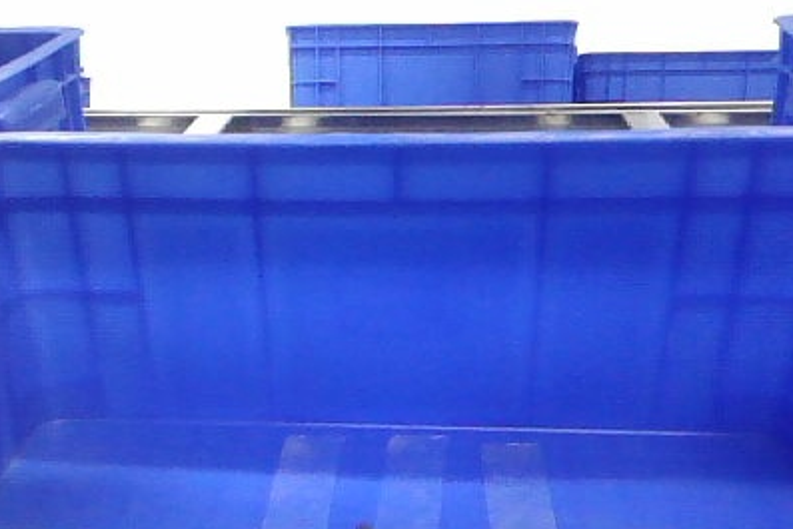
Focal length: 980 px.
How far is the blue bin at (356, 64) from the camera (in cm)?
145.8
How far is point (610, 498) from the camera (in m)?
0.472
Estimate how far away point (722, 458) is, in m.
0.497
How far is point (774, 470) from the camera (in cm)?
48.6
